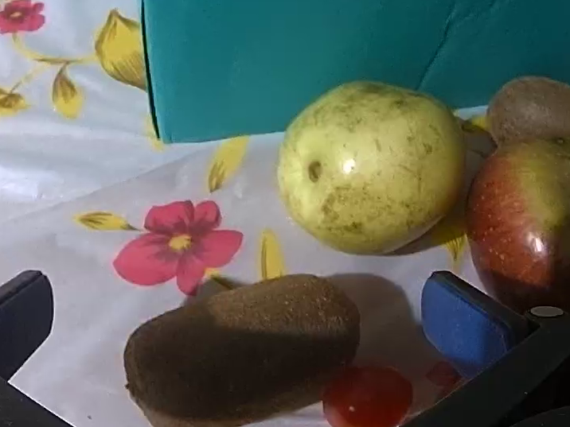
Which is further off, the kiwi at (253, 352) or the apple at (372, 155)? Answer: the apple
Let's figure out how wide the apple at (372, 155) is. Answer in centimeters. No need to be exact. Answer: approximately 6 centimeters
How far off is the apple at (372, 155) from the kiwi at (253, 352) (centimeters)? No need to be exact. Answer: approximately 7 centimeters
